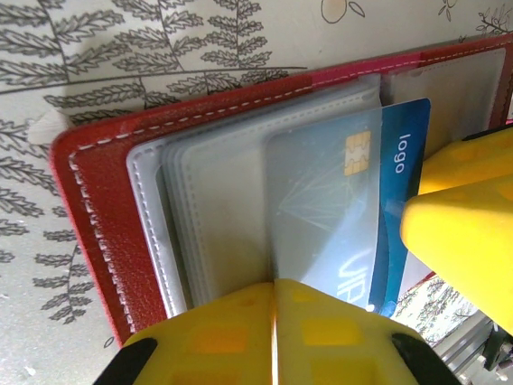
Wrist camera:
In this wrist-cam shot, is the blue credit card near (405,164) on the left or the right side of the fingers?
right
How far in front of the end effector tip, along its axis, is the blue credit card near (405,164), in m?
0.025
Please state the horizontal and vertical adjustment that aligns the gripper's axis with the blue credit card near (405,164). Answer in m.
0.039 to the right; 0.028 up
